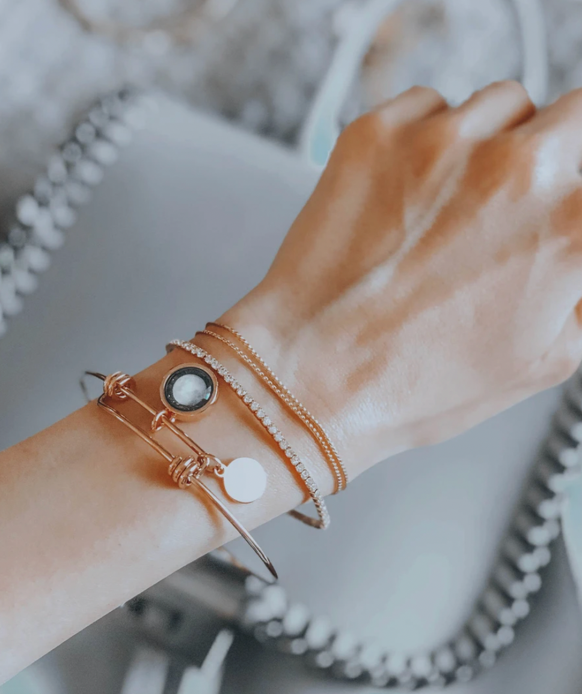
The true length of the rose gold bangle at [175, 463], not its pixel size, is 6.4cm.
The true length of the beaded chain bracelet at [270, 430], not its pixel size, is 5.7cm.
The depth at the gold bezel setting is 23.9cm.
The beaded chain bracelet at [270, 430] has a depth from the camera of 23.9cm.
In camera coordinates, the rose gold bangle at [175, 463] has a depth of 22.7cm.
The breadth of the gold bezel setting is about 1.4cm.
Looking through the camera, the white disc pendant is about 23.4cm away.
